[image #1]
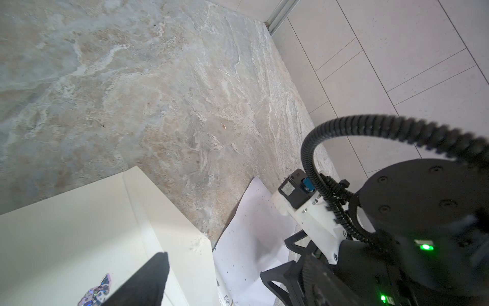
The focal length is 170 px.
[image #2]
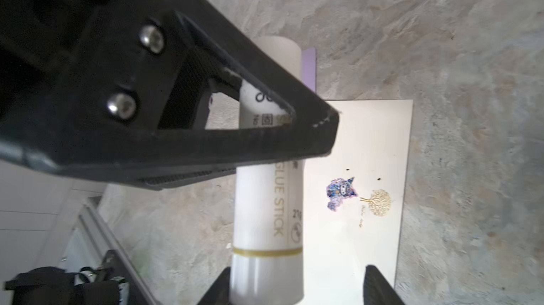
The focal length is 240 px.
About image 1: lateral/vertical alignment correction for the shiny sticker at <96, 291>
126 millimetres to the left, then 79 millimetres down.
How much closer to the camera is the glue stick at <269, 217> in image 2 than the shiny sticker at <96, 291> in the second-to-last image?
76 millimetres.
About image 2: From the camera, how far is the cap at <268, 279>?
76 millimetres.
